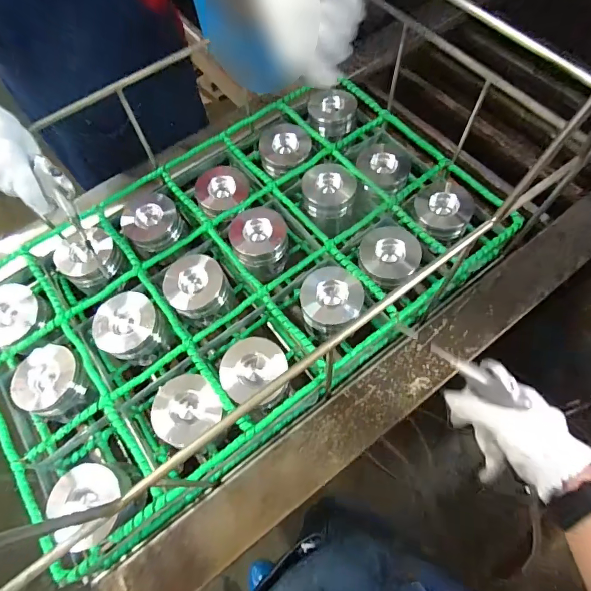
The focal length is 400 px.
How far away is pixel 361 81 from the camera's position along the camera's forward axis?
0.901m

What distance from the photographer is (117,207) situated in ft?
2.357

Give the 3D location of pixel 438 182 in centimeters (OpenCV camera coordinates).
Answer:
(25.5, -20.3, 71.2)

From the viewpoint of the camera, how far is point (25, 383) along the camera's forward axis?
1.903 ft

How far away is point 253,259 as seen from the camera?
668 mm

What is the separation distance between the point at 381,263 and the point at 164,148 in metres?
0.469

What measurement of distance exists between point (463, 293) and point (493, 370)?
27.1 cm

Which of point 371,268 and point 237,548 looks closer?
point 237,548

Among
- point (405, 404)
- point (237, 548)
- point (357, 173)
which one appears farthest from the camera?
point (357, 173)

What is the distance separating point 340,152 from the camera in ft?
2.388

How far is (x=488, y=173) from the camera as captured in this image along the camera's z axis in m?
0.810

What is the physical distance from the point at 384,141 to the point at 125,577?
0.812 meters

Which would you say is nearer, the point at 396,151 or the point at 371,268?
the point at 371,268

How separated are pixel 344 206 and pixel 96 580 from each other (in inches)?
25.92

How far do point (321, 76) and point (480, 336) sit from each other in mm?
440

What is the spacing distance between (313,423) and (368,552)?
0.201 metres

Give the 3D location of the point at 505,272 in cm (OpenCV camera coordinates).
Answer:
(34.8, -3.8, 66.0)

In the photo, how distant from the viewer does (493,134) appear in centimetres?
84.3

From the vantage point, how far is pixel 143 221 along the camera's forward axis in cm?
69.1

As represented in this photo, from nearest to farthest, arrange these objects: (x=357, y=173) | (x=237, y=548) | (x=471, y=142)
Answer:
(x=237, y=548) < (x=357, y=173) < (x=471, y=142)

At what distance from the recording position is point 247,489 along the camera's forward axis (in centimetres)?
54.4

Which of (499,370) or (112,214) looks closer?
(499,370)

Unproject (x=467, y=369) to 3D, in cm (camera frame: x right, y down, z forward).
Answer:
(18.8, 8.1, 43.6)
